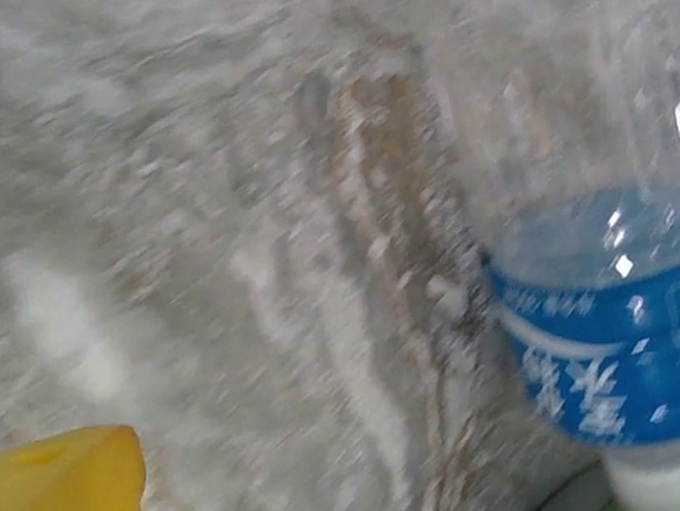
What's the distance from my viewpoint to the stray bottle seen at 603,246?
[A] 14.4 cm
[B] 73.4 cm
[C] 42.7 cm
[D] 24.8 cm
A
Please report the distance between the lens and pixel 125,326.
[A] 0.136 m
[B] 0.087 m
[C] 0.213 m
A
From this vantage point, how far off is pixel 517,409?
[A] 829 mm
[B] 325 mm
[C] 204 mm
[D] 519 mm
C
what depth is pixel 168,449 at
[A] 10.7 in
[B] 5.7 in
B
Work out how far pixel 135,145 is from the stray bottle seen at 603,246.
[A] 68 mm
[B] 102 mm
B
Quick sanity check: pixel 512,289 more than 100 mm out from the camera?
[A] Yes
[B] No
A
